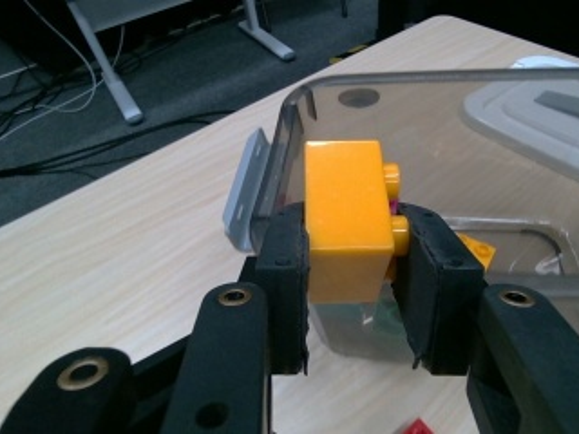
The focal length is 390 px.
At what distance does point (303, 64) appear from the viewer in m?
1.799

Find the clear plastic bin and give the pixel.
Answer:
(569, 136)

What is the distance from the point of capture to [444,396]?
241mm

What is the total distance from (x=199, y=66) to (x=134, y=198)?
1684 millimetres

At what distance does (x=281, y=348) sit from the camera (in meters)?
0.078

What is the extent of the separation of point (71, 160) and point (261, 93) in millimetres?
785

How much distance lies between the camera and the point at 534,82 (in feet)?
0.784

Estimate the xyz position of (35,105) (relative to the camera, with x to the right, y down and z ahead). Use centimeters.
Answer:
(-115.1, -50.7, 186.5)

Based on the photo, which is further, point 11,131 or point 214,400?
point 11,131

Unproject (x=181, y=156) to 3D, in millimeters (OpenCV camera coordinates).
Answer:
(-118, -67, 445)

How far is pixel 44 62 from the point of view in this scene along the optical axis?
74.78 inches

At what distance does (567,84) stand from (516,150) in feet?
0.179

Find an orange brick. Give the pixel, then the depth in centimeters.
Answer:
(346, 217), 9.5 centimeters

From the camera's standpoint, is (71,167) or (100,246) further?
(71,167)

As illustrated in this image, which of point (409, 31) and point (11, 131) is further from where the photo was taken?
point (11, 131)

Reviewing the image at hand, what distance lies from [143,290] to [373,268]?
28.0 centimetres

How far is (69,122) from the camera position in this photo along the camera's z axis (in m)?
1.734

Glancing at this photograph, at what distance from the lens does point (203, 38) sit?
83.11 inches

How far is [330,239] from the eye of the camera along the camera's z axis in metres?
0.092
